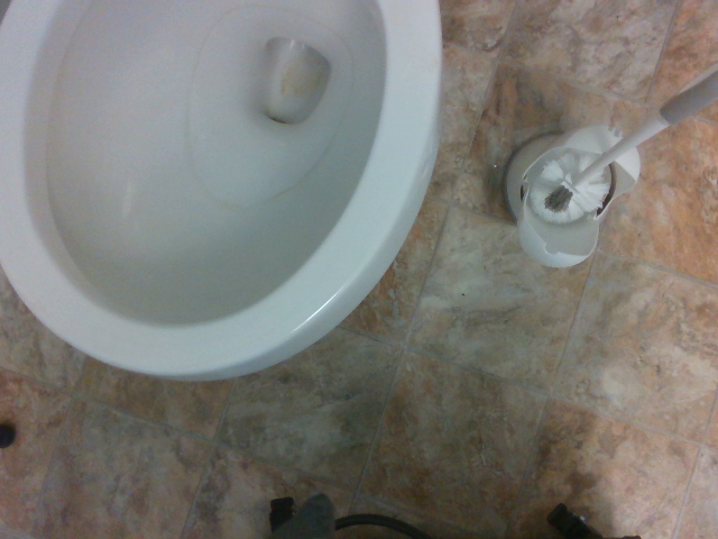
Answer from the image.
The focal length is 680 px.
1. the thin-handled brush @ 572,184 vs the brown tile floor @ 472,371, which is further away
the brown tile floor
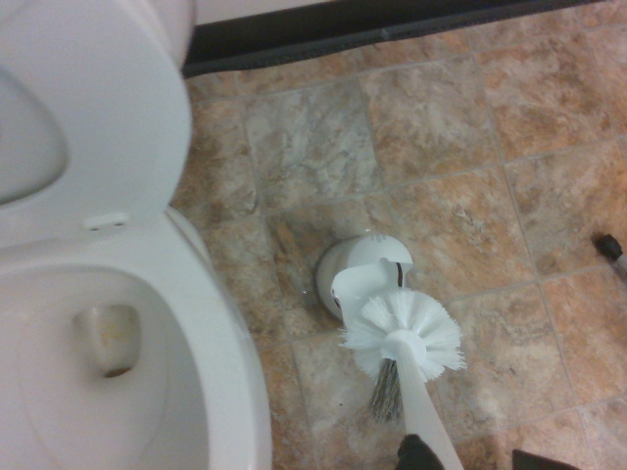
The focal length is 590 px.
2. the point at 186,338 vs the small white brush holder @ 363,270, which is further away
the small white brush holder @ 363,270
